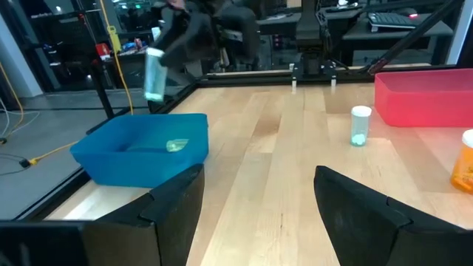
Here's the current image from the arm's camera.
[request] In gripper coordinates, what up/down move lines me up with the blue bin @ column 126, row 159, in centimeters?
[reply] down by 9 centimeters
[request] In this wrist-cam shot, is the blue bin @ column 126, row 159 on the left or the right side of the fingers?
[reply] left
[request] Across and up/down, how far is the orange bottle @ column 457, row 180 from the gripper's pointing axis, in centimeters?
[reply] right by 26 centimeters, down by 10 centimeters
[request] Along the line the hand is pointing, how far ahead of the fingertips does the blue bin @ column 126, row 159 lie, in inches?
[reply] 8 inches
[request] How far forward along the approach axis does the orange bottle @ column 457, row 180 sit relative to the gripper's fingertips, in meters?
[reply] 0.16 meters
